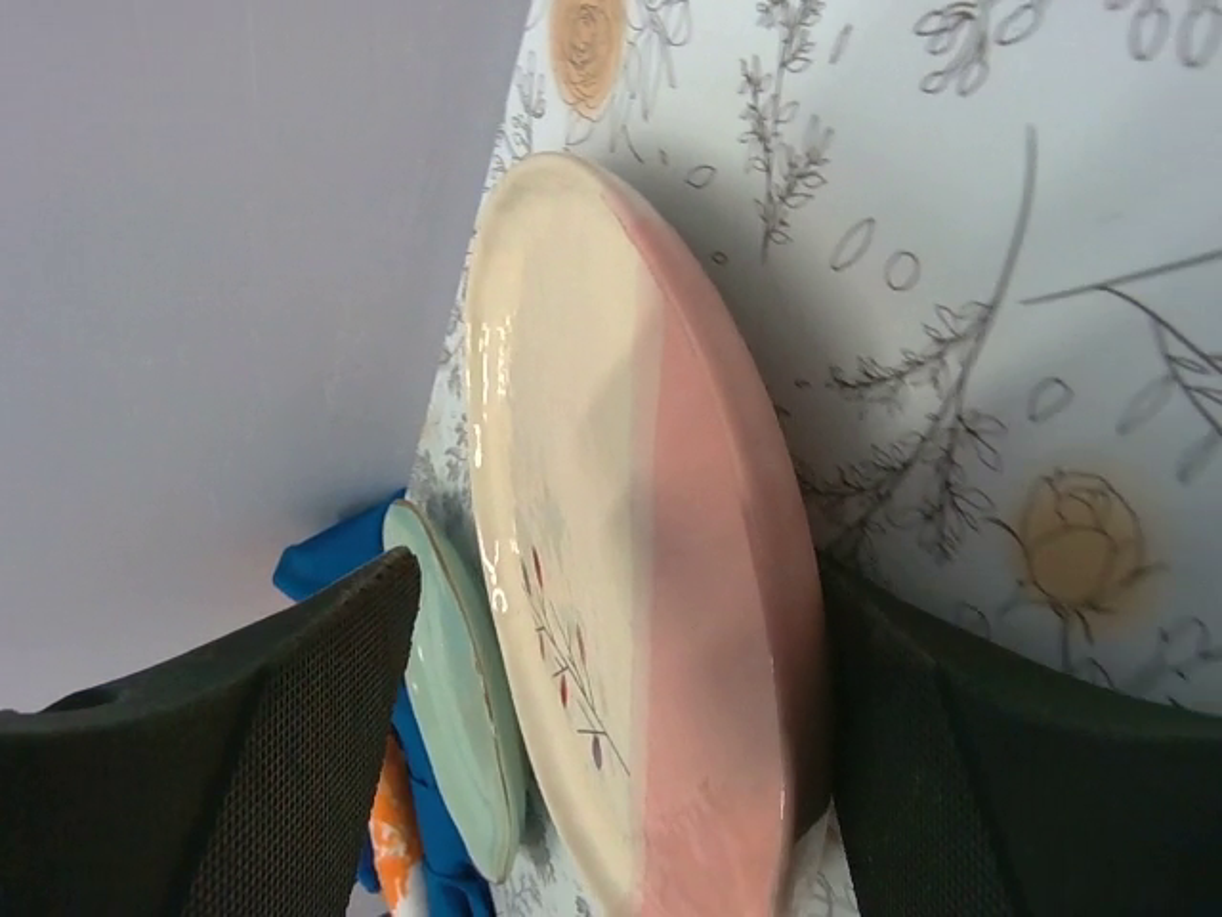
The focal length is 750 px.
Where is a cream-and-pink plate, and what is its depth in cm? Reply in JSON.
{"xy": [646, 553], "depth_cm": 18.2}
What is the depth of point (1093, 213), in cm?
9.1
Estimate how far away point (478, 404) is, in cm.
27.4
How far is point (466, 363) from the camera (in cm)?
26.9
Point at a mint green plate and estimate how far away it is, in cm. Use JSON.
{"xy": [455, 669], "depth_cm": 41.0}
